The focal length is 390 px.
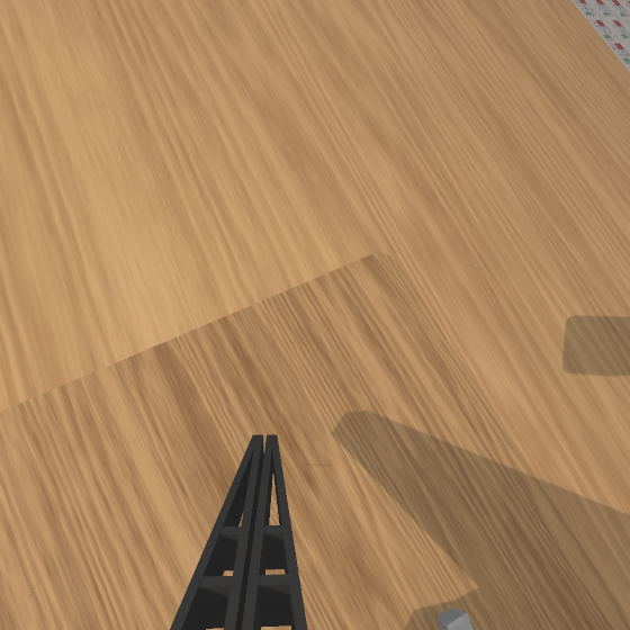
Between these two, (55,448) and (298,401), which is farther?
(298,401)

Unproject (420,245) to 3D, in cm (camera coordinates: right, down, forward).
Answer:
(4.9, -3.2, 18.2)

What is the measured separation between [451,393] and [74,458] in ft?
0.435

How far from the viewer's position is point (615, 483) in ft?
0.541

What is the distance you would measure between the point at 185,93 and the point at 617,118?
30.5cm

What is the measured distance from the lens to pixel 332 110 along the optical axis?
0.652 ft

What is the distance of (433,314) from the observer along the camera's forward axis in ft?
0.556

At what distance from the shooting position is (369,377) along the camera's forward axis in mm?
149

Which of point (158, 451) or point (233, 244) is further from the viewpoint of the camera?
point (233, 244)

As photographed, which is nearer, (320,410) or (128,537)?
(128,537)

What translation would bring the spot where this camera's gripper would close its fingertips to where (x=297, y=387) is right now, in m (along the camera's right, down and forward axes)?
(0.007, -0.010, 0.034)

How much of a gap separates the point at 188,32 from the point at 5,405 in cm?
18.3

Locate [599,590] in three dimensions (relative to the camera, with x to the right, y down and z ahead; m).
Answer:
(0.105, 0.102, 0.144)

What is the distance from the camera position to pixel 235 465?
0.124 metres

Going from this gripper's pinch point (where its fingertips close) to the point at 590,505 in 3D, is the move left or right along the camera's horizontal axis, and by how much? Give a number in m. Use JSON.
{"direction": "right", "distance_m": 0.124}

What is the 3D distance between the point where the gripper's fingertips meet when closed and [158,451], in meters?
0.037

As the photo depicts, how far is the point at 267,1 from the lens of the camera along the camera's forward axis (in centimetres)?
21.6

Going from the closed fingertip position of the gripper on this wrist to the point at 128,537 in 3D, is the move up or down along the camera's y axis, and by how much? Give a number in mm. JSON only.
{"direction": "down", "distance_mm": 27}

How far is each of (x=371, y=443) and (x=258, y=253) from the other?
3.31 inches

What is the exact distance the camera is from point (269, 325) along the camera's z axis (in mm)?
145

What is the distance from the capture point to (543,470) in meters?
0.157

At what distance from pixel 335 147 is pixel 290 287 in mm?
81

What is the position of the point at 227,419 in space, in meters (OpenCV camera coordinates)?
(-0.029, 0.034, 0.128)

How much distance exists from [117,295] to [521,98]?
275 millimetres

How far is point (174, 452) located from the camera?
0.120 m
